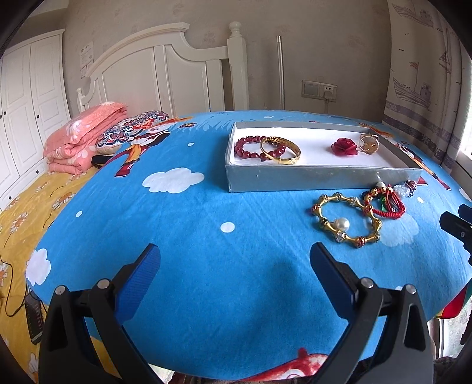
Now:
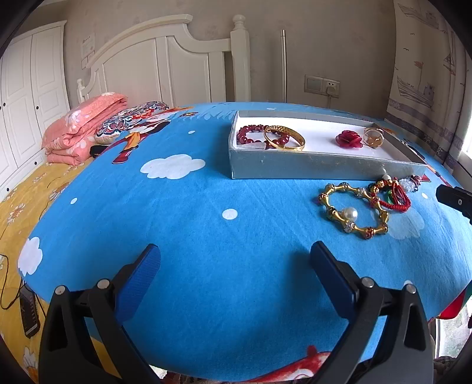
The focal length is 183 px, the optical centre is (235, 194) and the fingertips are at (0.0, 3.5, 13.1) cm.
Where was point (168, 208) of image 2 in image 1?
[170, 223]
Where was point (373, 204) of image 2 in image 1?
[366, 212]
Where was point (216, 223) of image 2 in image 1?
[215, 236]
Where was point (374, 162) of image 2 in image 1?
[368, 170]
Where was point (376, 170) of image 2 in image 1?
[370, 178]
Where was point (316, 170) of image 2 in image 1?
[310, 181]
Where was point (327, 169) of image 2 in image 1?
[322, 179]
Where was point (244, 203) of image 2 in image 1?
[241, 216]
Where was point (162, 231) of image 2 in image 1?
[165, 244]
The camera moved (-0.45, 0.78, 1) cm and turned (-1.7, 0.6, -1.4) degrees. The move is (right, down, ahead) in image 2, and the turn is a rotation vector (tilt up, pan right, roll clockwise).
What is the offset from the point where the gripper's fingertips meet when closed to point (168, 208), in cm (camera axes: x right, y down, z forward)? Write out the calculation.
Match in image 1: (170, 223)
Lens distortion: small
With the camera's turn undone = (170, 223) rotated by (1.7, -0.6, 1.4) degrees = (167, 216)
Parallax in y = 216 - 208 = 8 px, too small to triangulate
Estimated depth ≈ 15.7 cm
Right of the camera ≈ -6.0 cm
Down from the camera ≈ 1.3 cm
From the fingertips = (right, down, depth) - fingertips = (-6.0, 1.3, 15.7) - (0.0, 3.5, 13.1) = (-6.0, -2.2, 2.6) cm
If I closed now, would that point be between the fingertips? no
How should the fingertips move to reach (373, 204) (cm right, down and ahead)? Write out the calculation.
Match in image 1: (366, 212)
Lens distortion: too large to triangulate
Estimated depth ≈ 14.0 cm
Right of the camera ≈ 13.5 cm
Down from the camera ≈ 0.9 cm
From the fingertips = (right, down, depth) - fingertips = (13.5, 0.9, 14.0) - (0.0, 3.5, 13.1) = (13.5, -2.6, 0.9) cm
If I closed now, would that point be between the fingertips? no
